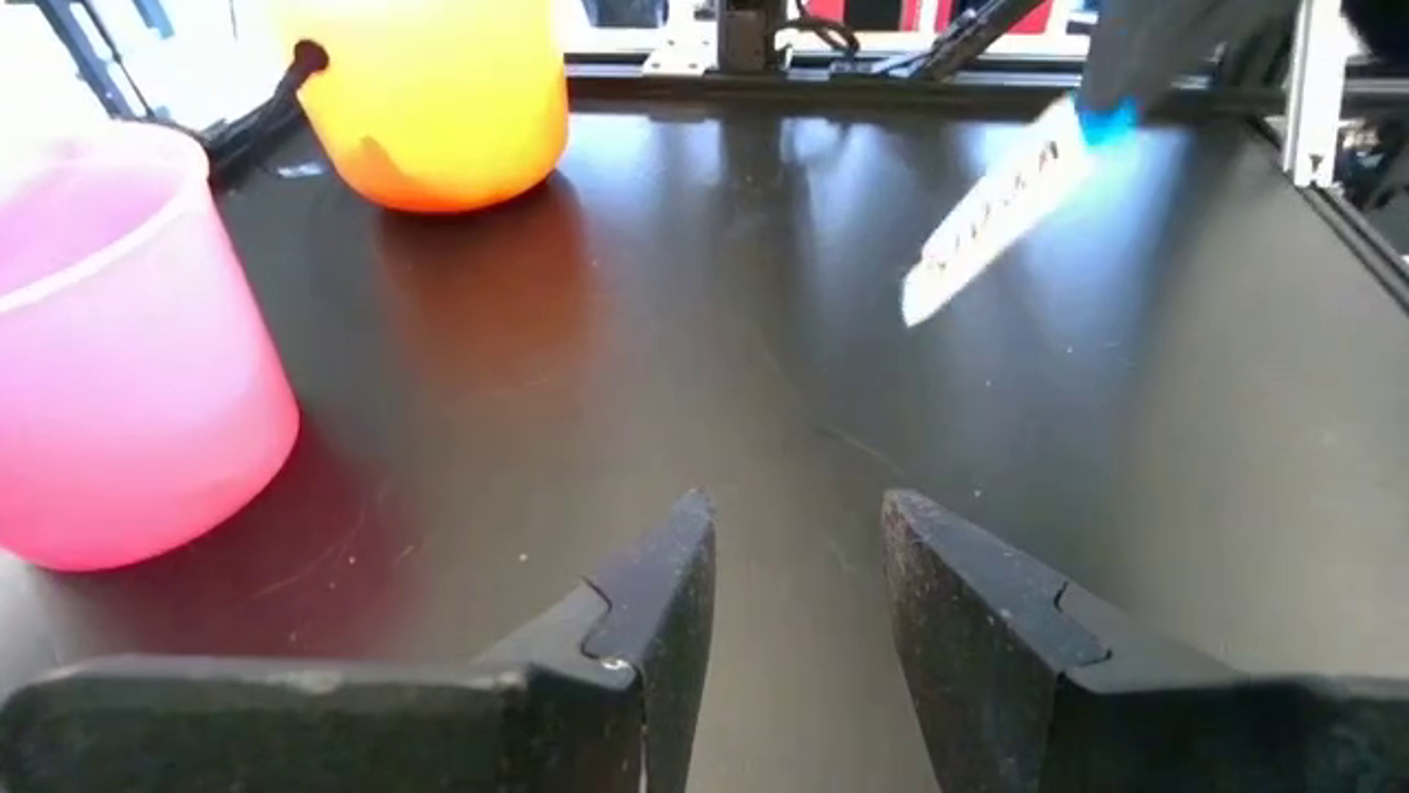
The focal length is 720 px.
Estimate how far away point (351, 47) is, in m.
0.348
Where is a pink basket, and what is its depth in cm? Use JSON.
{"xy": [148, 410], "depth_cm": 23.2}
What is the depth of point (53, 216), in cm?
28.6
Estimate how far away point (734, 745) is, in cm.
21.1
